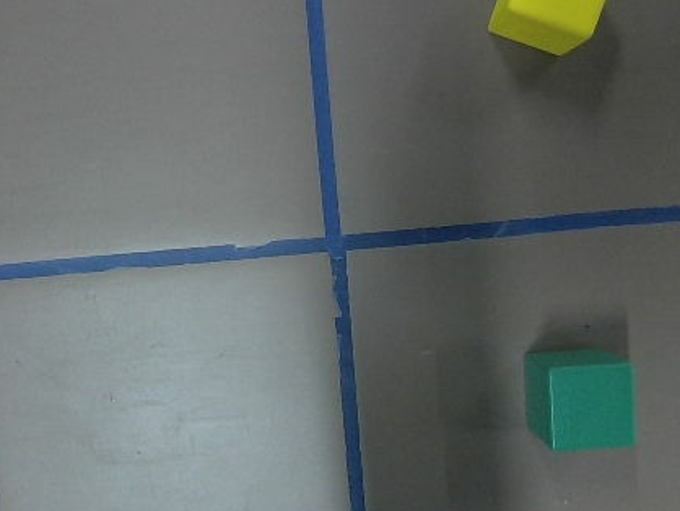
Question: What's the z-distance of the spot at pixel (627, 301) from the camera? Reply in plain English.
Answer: It's 48 cm away.

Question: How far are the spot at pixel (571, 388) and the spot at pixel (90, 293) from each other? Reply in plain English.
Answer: My estimate is 29 cm.

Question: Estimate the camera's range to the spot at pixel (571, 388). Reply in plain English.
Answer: Close to 43 cm.

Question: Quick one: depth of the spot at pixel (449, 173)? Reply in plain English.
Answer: Its depth is about 47 cm.

